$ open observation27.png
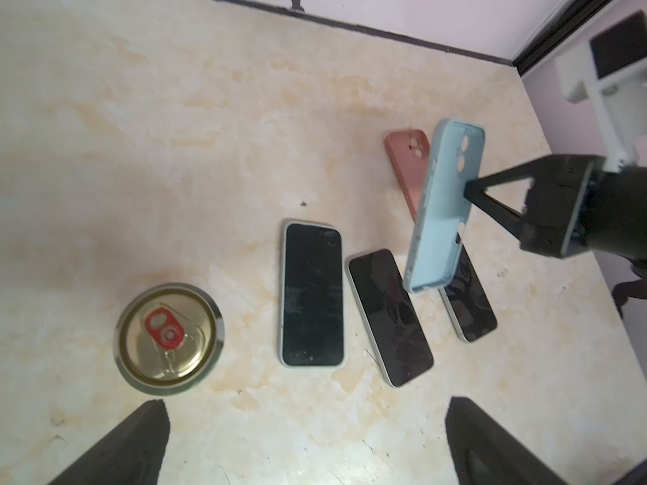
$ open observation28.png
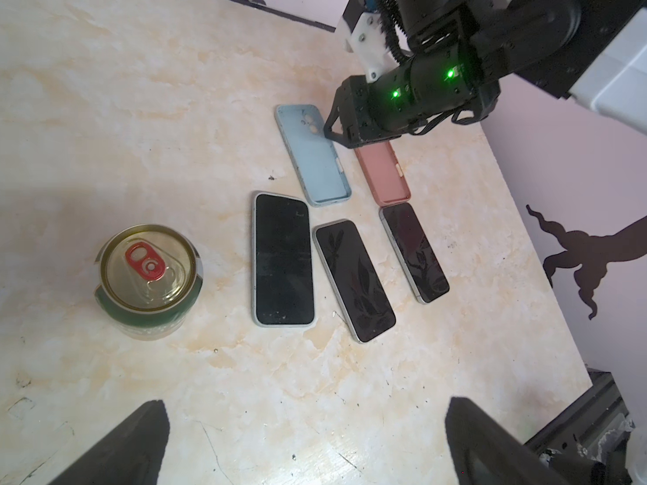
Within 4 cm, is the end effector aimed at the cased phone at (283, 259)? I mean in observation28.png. No
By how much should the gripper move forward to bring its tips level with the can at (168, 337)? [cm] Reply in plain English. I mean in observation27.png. Roughly 7.3 cm.
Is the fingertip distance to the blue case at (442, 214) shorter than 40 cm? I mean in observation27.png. Yes
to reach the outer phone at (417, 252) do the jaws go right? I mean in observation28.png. Yes
